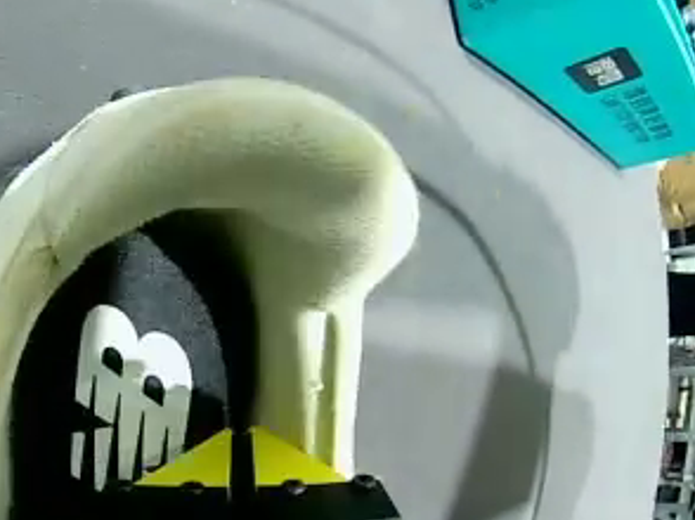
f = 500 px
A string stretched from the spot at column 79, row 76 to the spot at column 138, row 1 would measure 4.3 cm.
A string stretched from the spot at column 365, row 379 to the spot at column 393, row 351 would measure 2.2 cm.
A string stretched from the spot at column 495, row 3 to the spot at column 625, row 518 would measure 61.1 cm.
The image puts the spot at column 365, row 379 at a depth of 22.0 cm.
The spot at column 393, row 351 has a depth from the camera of 23.4 cm.
